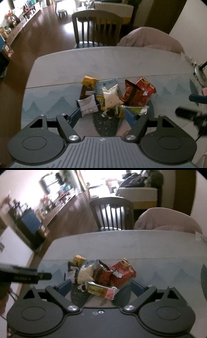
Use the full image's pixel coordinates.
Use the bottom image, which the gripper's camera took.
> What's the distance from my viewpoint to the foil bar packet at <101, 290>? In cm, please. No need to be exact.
32 cm
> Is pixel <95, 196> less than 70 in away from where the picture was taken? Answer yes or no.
no
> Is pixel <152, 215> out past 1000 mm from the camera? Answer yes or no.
no
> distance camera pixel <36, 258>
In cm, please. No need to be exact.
177 cm
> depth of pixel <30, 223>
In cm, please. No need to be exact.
163 cm
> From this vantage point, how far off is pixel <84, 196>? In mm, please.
3385 mm
